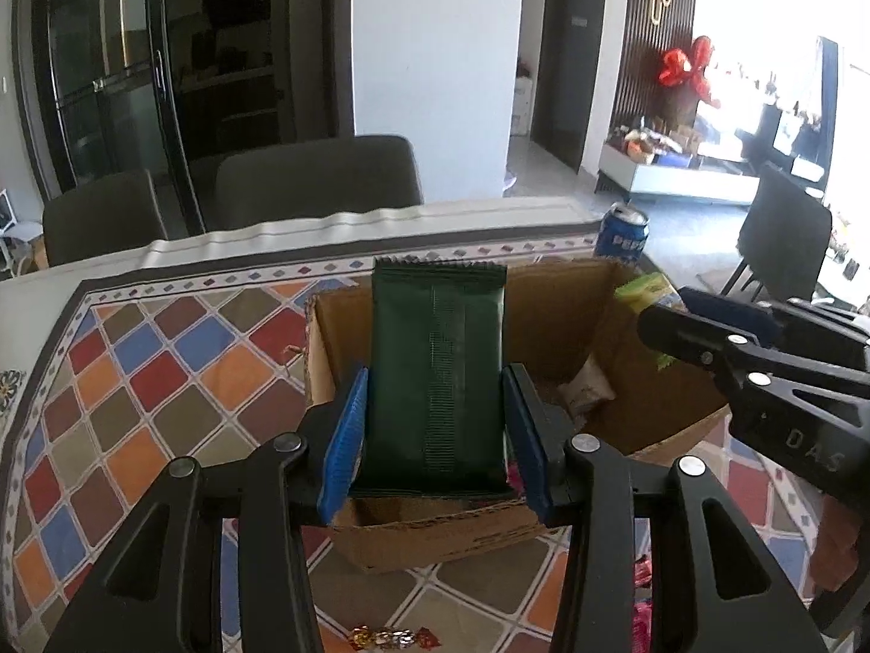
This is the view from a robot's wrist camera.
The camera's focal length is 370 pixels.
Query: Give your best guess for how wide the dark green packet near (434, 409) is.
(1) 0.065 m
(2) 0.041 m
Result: (2)
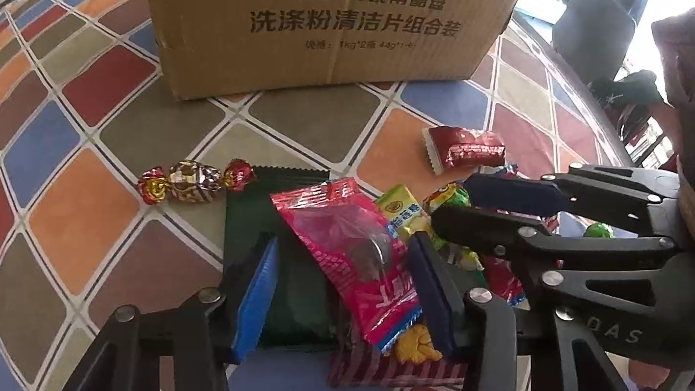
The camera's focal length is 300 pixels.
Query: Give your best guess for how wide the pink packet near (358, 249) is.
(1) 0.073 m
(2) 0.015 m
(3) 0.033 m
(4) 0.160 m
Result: (3)
